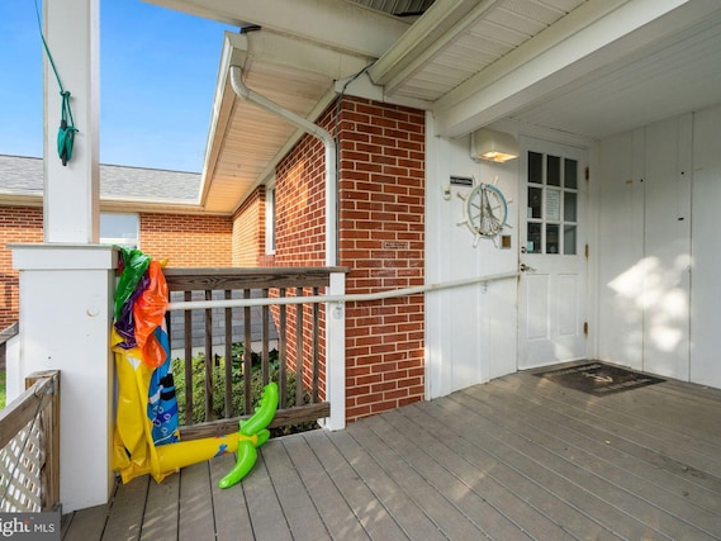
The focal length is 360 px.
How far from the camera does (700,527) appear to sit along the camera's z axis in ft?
4.63

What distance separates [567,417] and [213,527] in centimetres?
226

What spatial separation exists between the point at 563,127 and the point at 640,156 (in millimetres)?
806

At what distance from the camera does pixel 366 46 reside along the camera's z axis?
2.57 m

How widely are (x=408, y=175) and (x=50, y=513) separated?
268 centimetres

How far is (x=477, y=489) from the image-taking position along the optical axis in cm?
175

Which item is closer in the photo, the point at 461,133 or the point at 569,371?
the point at 461,133

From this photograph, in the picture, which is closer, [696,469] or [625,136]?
[696,469]

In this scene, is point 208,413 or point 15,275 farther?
point 15,275

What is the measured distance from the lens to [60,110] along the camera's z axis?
71.7 inches

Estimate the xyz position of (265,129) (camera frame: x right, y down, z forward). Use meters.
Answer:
(-0.92, -1.37, 3.59)

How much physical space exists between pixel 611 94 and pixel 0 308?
9.80m

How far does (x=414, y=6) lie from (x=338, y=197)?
1544 millimetres

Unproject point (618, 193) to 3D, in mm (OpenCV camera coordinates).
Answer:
(2707, -810, 3678)

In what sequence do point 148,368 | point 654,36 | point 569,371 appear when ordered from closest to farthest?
point 654,36 → point 148,368 → point 569,371

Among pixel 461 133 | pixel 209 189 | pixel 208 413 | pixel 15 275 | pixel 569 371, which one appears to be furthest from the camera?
pixel 15 275

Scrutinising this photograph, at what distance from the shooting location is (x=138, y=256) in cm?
201

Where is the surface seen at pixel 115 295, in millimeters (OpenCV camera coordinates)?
(-1244, 129, 1923)

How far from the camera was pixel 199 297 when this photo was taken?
19.3 feet

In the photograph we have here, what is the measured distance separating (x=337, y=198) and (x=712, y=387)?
11.5ft

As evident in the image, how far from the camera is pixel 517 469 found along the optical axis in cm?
190

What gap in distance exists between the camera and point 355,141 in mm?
2629

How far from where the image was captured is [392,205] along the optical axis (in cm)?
275
